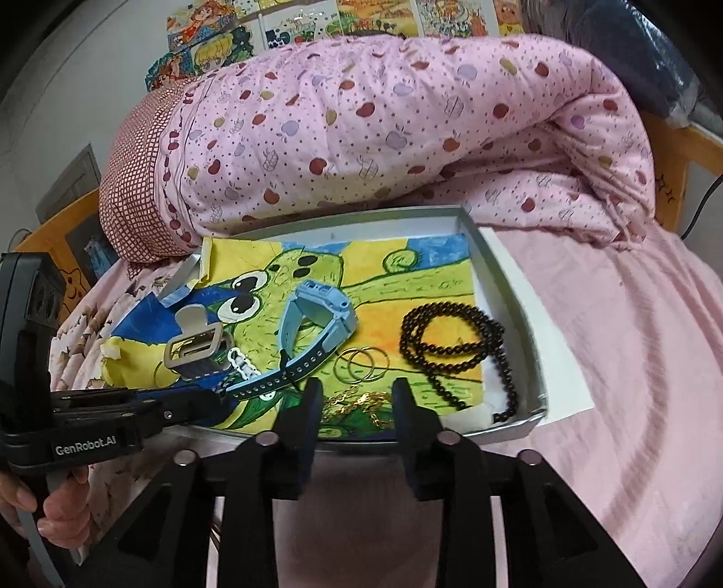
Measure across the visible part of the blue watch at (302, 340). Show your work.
Physical size ≈ 8.9 cm
Edge pixels: (266, 393), (339, 289)
Size in the image = √((339 - 266)² + (393 - 289)²) = 127 px
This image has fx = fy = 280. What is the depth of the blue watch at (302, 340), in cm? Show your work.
Distance = focal length · physical size / size in the image = 280 · 8.9 / 127 = 19.6 cm
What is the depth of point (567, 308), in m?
0.187
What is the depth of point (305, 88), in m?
0.235
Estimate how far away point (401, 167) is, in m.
0.247
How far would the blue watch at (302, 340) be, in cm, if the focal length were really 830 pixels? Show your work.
Distance = focal length · physical size / size in the image = 830 · 8.9 / 127 = 58.2 cm
